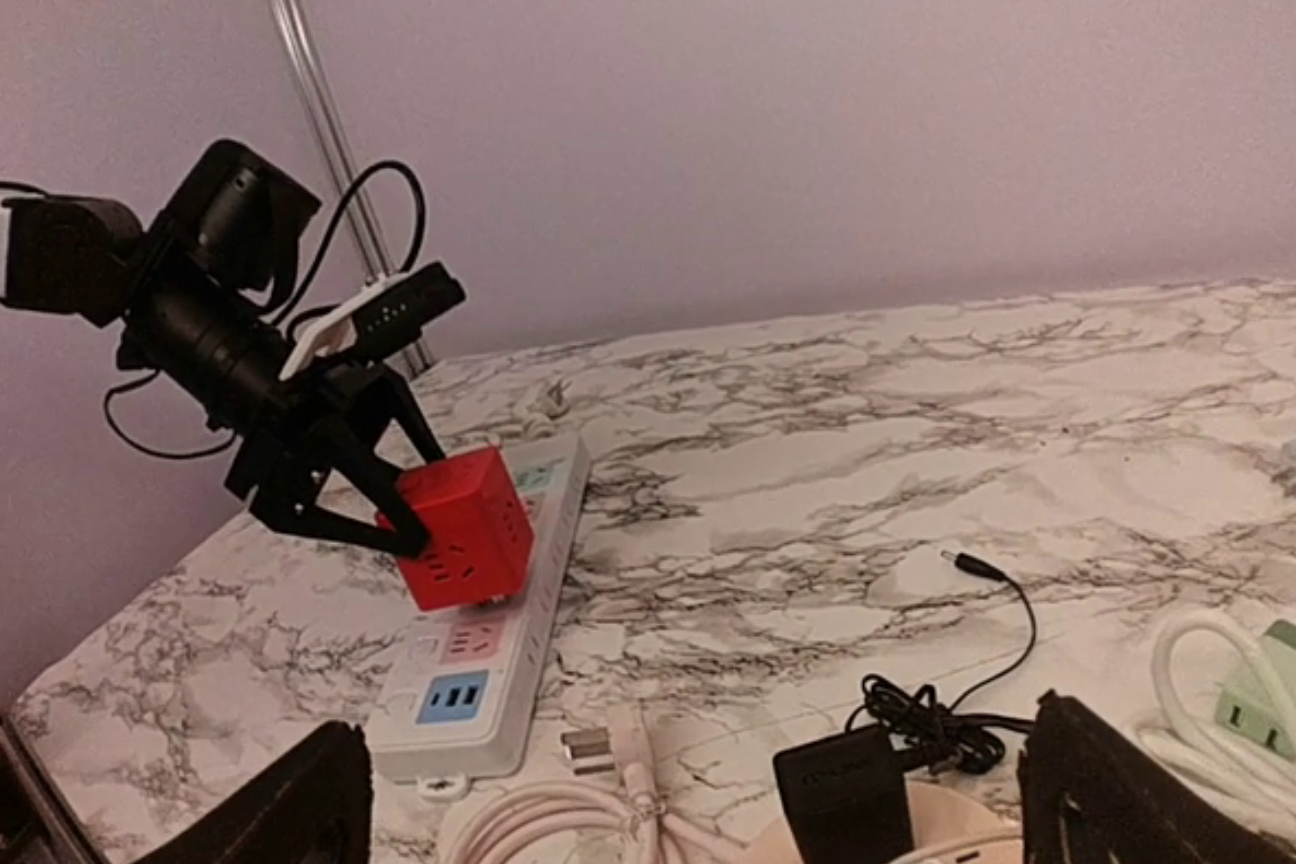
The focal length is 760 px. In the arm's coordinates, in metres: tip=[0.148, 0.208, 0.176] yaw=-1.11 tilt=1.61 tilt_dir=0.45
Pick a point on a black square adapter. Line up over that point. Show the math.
Black square adapter: pixel (841, 786)
Going straight down, the gripper lands: below the image
Offset right in the image ≈ 0.016 m
Offset up in the image ≈ 0.061 m
Image right, in the arm's axes = (cos(yaw), sin(yaw)) = (cos(-1.11), sin(-1.11)) = (0.445, -0.896)
Image up, in the arm's axes = (-sin(yaw), cos(yaw)) = (0.896, 0.445)
Move = offset right × image right + offset up × image up = 0.016 × (0.445, -0.896) + 0.061 × (0.896, 0.445) = (0.062, 0.013) m
Goal = tip + move = (0.148, 0.208) + (0.062, 0.013) = (0.210, 0.221) m
Distance to move = √(0.062² + 0.013²) = 0.063 m
Lined up already (within 0.02 m)? 0.063 ≥ 0.02, so no
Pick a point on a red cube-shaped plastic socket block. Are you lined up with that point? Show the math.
Red cube-shaped plastic socket block: pixel (471, 563)
Going straight down, the gripper lands: below the image
Offset right in the image ≈ -0.137 m
Offset up in the image ≈ 0.228 m
Image right, in the arm's axes = (cos(yaw), sin(yaw)) = (cos(-1.11), sin(-1.11)) = (0.445, -0.896)
Image up, in the arm's axes = (-sin(yaw), cos(yaw)) = (0.896, 0.445)
Move = offset right × image right + offset up × image up = -0.137 × (0.445, -0.896) + 0.228 × (0.896, 0.445) = (0.143, 0.224) m
Goal = tip + move = (0.148, 0.208) + (0.143, 0.224) = (0.291, 0.432) m
Distance to move = √(0.143² + 0.224²) = 0.266 m
Lined up (within 0.02 m)? 0.266 ≥ 0.02, so no
